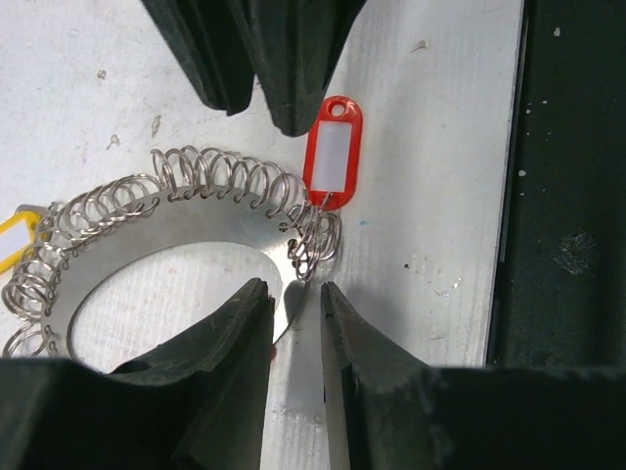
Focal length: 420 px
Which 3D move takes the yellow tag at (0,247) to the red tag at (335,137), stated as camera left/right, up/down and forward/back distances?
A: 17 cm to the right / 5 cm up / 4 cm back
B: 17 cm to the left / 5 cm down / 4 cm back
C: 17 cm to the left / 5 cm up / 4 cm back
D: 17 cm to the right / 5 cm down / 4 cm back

A

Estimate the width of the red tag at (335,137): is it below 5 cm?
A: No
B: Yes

B

